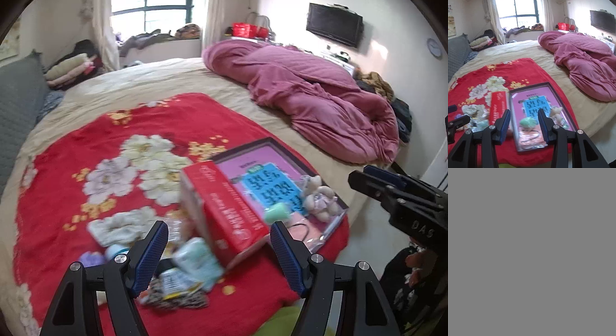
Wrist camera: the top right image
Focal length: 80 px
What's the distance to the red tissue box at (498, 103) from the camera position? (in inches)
About 11.5 in from the camera.
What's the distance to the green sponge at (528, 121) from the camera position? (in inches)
About 10.6 in from the camera.
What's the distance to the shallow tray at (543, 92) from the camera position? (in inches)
About 17.0 in from the camera.
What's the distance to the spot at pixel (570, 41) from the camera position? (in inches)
About 28.4 in from the camera.
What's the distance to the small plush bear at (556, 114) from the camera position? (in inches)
About 10.5 in from the camera.
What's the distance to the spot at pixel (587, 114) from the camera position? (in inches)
About 12.4 in from the camera.
